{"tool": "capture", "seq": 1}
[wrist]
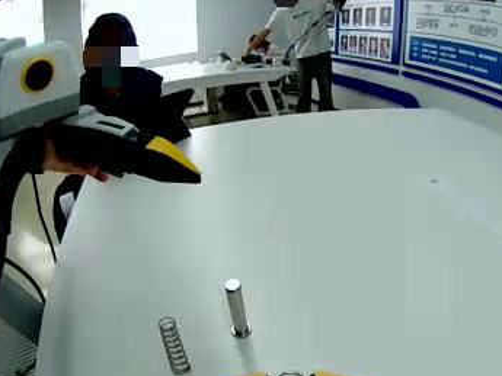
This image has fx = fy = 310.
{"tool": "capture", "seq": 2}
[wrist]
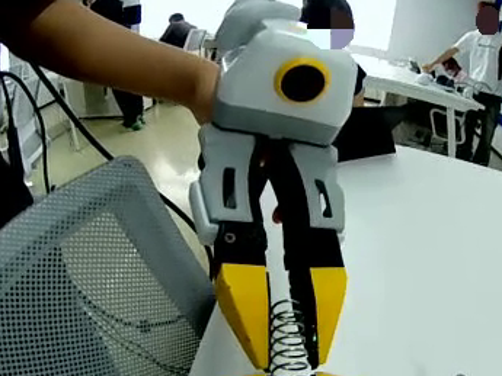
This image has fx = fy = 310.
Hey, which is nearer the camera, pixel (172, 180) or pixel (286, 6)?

Pixel (286, 6).

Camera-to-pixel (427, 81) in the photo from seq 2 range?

1.933 m.

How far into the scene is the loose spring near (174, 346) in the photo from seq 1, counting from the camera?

0.221 m.

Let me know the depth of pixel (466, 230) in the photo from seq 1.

0.332 m.

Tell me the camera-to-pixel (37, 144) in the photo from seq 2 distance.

1.606 m.

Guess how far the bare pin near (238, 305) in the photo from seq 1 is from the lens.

0.214 m.

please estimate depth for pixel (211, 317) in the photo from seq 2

0.273 m.

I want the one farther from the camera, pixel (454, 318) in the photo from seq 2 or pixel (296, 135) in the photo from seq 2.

Pixel (454, 318) in the photo from seq 2.

